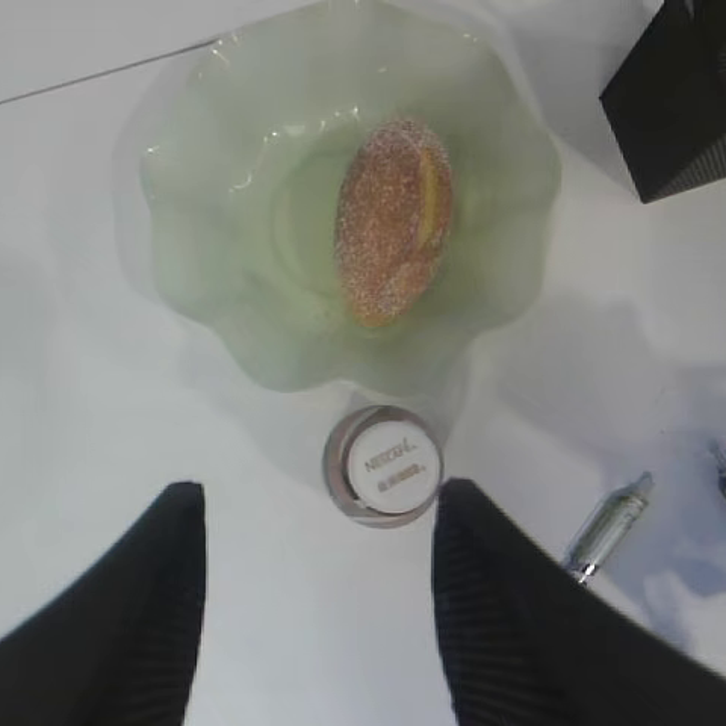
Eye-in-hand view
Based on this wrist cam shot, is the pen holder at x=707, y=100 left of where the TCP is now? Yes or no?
No
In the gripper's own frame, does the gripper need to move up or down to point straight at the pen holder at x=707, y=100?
It's up in the gripper's frame.
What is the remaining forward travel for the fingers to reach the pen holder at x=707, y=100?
Roughly 26.0 centimeters ahead of the tips.
